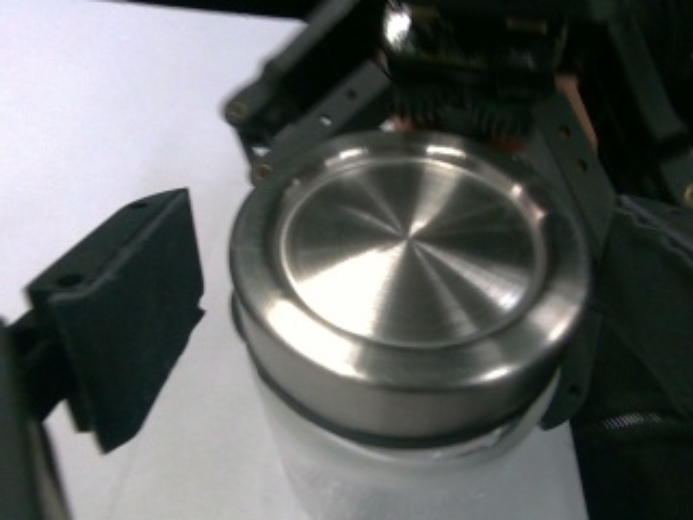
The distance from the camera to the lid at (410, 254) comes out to 9.2 centimeters.
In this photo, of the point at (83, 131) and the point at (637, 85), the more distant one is the point at (83, 131).
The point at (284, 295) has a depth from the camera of 8.6 centimeters.
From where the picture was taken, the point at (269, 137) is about 14.0 centimeters away.
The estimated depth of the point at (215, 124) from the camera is 35.9 centimeters.
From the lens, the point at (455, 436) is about 8.4 centimeters away.
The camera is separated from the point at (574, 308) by 8.2 centimeters.
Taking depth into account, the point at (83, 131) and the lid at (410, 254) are 34.1 centimeters apart.
